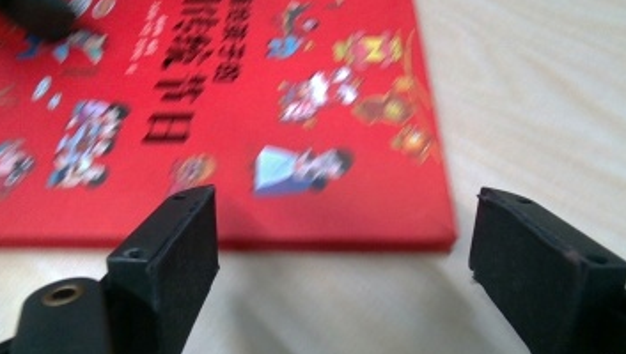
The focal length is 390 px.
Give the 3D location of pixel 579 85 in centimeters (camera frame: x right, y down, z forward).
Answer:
(10.2, -3.5, 14.9)

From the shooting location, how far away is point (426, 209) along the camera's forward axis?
0.109 meters

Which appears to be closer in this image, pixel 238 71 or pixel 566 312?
pixel 566 312

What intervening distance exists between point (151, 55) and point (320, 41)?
6.6 cm

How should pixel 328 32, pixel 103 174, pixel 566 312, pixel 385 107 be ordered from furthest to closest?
pixel 328 32, pixel 385 107, pixel 103 174, pixel 566 312

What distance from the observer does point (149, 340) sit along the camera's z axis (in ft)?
0.206

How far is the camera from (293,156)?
10.9 cm

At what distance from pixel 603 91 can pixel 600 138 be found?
0.024m

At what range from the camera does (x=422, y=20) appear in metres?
0.172

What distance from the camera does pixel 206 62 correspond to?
14.6 cm

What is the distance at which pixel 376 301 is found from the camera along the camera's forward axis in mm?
109

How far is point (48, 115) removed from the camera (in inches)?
5.34

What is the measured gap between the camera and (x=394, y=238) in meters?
0.111

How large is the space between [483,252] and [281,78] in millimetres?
83

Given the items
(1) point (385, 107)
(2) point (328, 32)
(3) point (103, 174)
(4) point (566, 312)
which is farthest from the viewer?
(2) point (328, 32)

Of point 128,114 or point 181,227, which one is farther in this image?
point 128,114

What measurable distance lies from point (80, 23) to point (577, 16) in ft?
0.701

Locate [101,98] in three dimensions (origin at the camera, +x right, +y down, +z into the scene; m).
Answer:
(-0.077, -0.029, 0.139)

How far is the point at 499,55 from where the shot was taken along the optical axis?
15.9 cm

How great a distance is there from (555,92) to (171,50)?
0.149 meters

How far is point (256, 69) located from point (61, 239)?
8.2cm

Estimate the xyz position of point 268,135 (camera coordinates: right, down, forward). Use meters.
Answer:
(-0.013, -0.012, 0.114)
